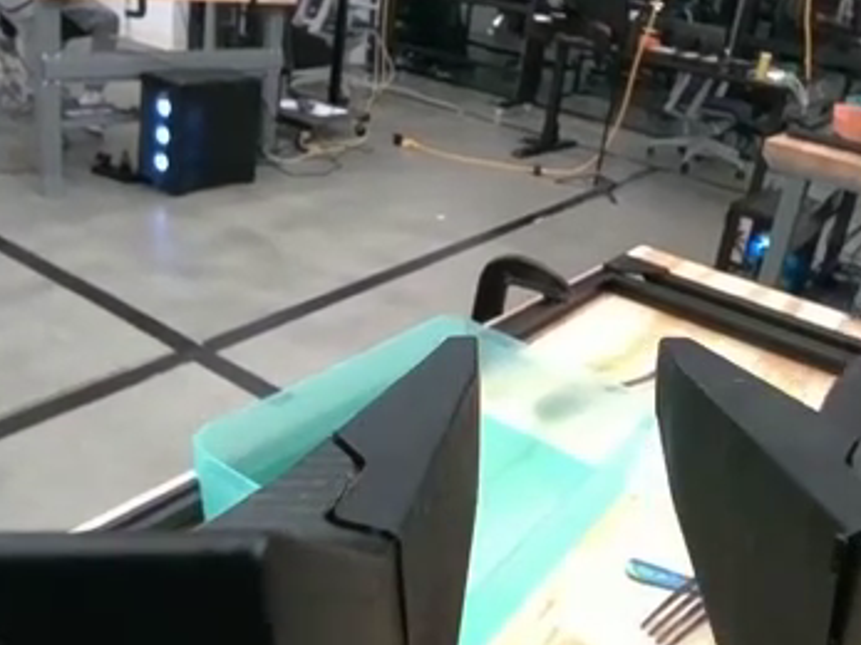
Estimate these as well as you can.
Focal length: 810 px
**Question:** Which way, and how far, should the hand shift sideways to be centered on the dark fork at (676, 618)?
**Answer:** 3.6 in right

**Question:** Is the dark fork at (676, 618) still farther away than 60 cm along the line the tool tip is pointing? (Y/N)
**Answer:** N

